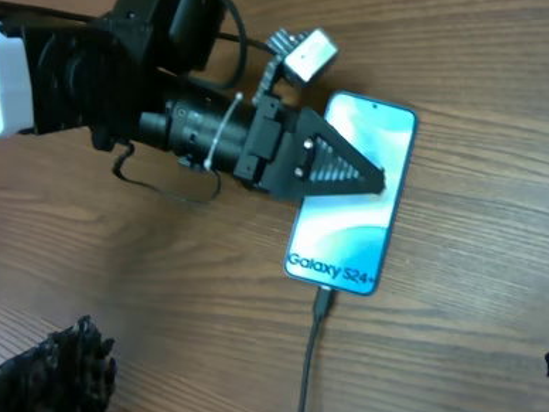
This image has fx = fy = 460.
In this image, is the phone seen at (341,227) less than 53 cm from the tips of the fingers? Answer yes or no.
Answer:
Yes.
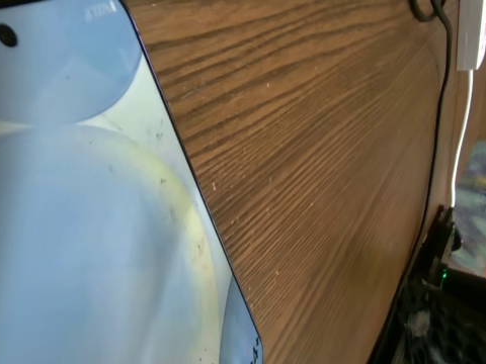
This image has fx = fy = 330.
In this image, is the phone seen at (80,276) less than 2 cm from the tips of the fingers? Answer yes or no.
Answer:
No.
